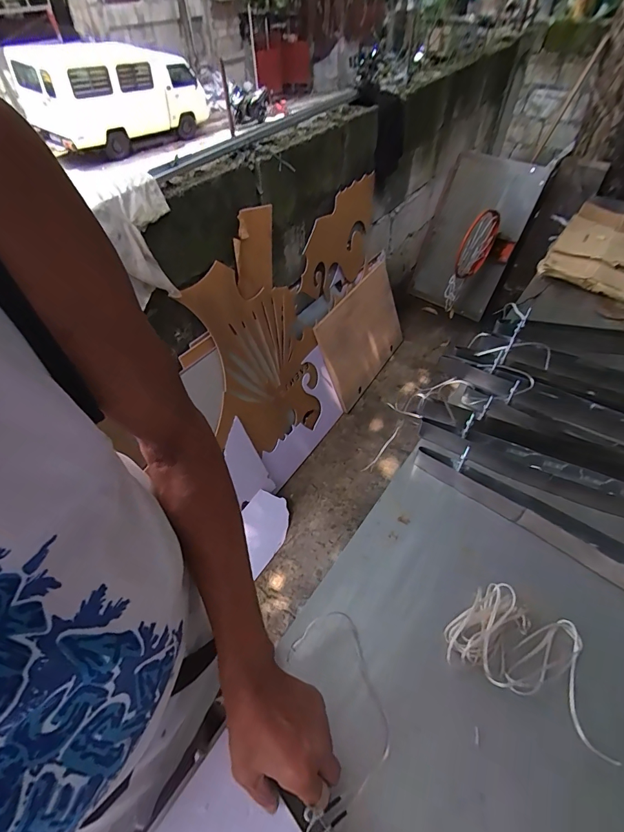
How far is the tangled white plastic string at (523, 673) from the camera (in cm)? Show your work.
Edges: (446, 650), (621, 763)
Real span ~ 23.8 cm
Apparent span = sqrt((621 - 446)**2 + (763 - 650)**2) = 208 px
Focal length ~ 390 px
Depth = focal length * real span / apparent span = 390 * 23.8 / 208 = 44.6 cm
